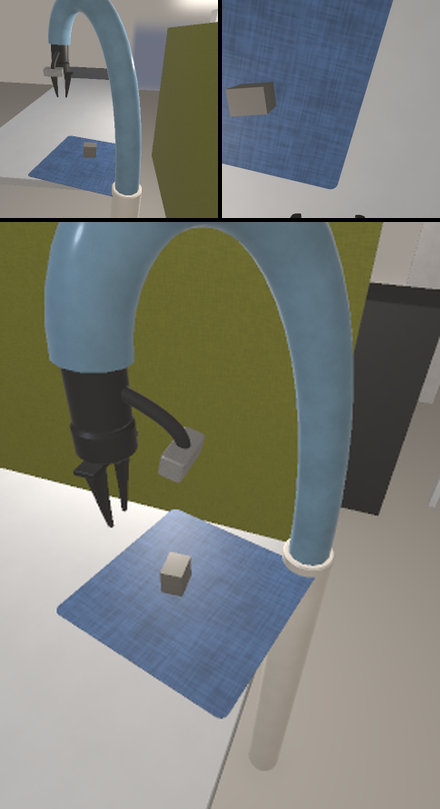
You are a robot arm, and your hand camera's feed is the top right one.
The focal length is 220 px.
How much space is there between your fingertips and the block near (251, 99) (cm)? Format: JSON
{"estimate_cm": 21}
